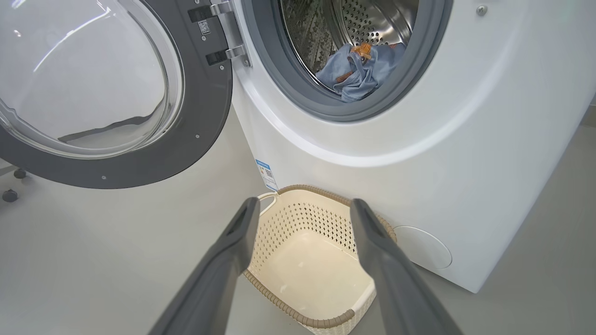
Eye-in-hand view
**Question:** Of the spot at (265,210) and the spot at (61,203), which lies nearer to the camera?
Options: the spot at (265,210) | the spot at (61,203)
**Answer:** the spot at (265,210)

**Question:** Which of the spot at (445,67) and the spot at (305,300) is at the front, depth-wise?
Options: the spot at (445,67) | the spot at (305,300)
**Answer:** the spot at (445,67)

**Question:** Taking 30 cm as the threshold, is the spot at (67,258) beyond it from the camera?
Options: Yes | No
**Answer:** Yes

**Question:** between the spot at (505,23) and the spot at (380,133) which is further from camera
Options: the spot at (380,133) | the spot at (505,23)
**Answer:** the spot at (380,133)

